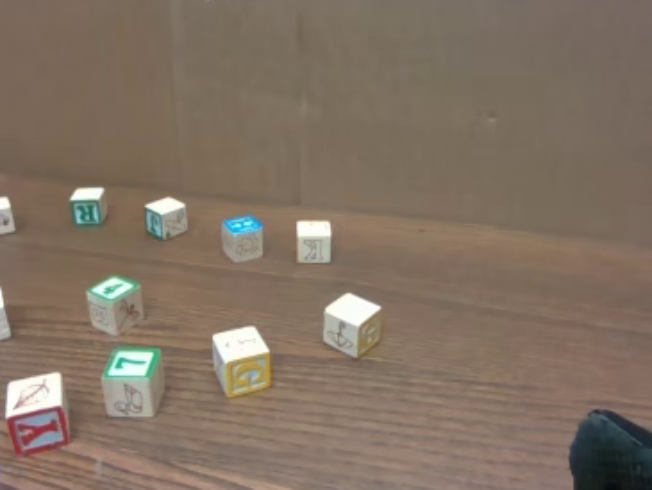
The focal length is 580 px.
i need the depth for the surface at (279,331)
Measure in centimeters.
43

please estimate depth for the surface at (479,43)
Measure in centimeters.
53

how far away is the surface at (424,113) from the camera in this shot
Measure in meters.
0.57

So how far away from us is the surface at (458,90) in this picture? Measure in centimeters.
56

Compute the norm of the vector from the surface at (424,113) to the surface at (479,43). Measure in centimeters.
8

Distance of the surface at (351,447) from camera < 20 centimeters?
no

